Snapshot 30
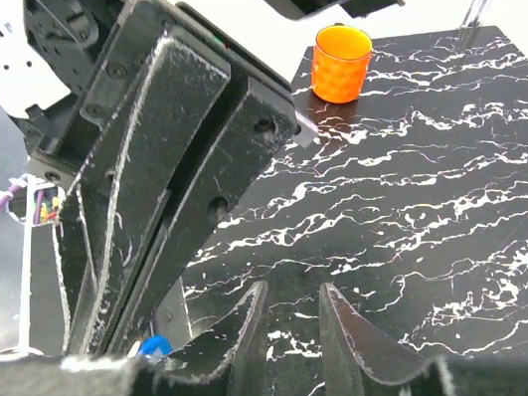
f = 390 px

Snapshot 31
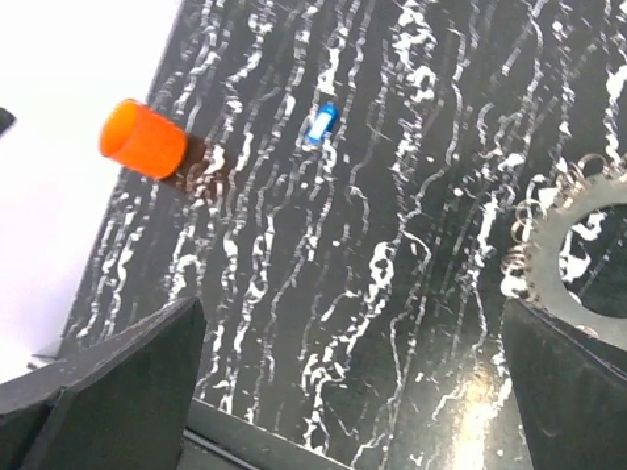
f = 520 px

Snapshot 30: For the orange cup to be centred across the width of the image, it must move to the left.
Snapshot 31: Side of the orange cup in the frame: left.
